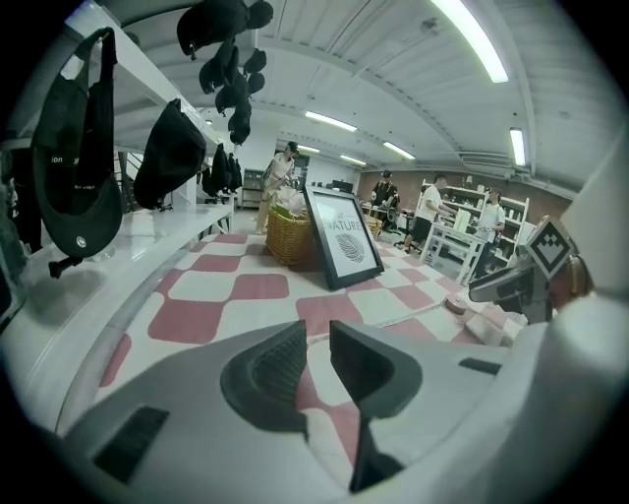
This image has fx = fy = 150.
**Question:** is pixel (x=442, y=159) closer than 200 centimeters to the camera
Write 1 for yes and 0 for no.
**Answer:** 0

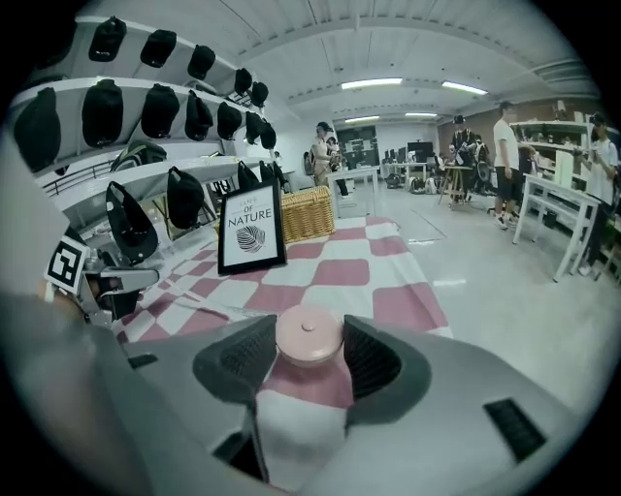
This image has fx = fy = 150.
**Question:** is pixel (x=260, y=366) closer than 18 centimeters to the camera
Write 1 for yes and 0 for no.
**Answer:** 1

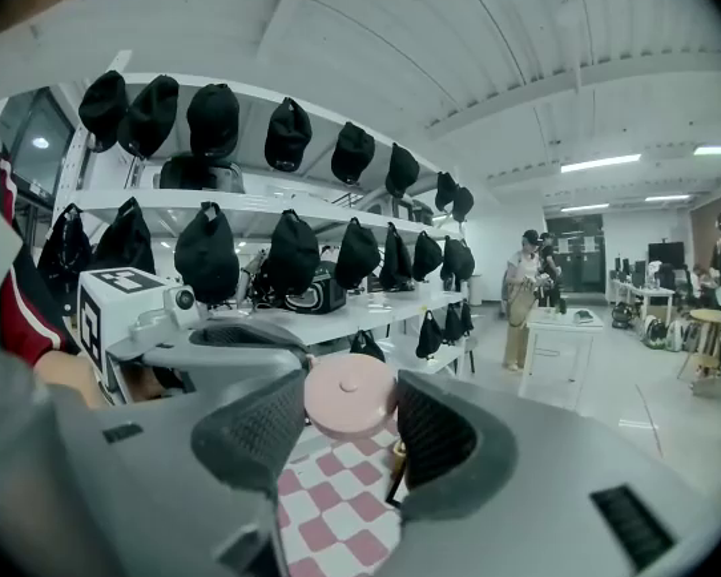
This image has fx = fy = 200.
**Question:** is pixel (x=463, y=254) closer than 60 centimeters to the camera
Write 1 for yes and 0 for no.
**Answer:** 0

